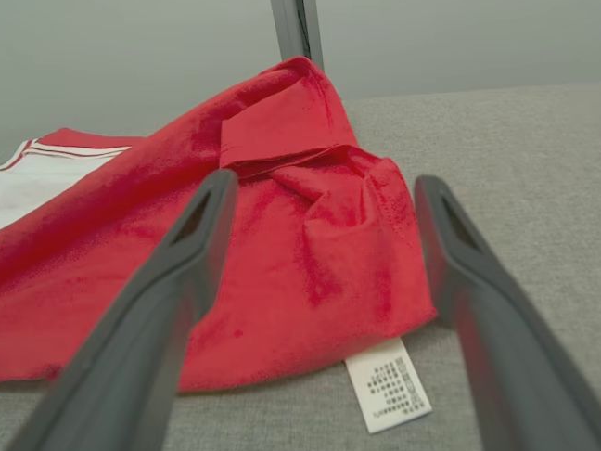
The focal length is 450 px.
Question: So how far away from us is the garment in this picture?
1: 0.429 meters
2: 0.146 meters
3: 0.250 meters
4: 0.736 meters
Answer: 3: 0.250 meters

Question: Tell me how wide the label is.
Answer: 0.025 meters

